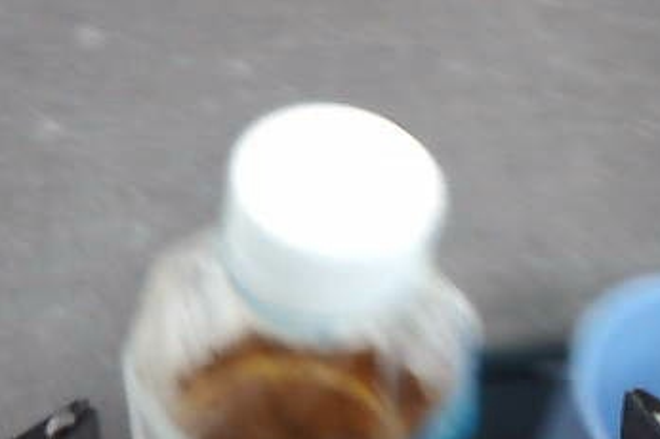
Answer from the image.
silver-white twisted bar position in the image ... not in frame
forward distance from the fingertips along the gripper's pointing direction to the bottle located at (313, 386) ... 0.4 inches
